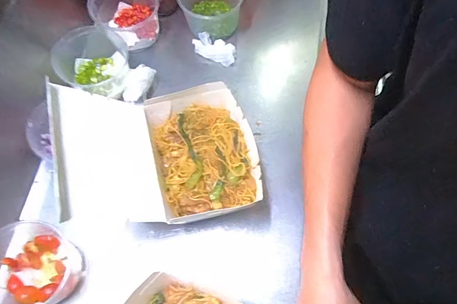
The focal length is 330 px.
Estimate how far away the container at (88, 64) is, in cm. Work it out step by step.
Endpoints: (50, 62), (128, 62)
Actual span ≈ 13.1 cm
Span in the image = 128 − 50 = 78 px
Distance = focal length × actual span ÷ span in the image = 330 × 13.1 ÷ 78 = 55.4 cm
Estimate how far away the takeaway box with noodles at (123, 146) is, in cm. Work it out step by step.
Endpoints: (52, 153), (259, 154)
Actual span ≈ 29.1 cm
Span in the image = √((259 − 52)² + (154 − 153)²) = 207 px
Distance = focal length × actual span ÷ span in the image = 330 × 29.1 ÷ 207 = 46.4 cm
